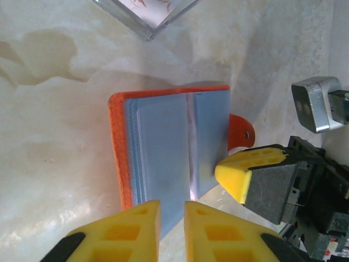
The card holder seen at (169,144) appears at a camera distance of 14.6 cm.
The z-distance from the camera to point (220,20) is 20.4 cm.
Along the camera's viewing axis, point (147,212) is 7.8 cm out.
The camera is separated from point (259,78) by 27.0 cm.
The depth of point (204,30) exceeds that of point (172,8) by 5.8 cm.
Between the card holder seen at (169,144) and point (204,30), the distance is 11.3 cm.
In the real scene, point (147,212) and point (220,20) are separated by 19.4 cm, point to point.
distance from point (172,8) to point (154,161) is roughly 9.5 cm
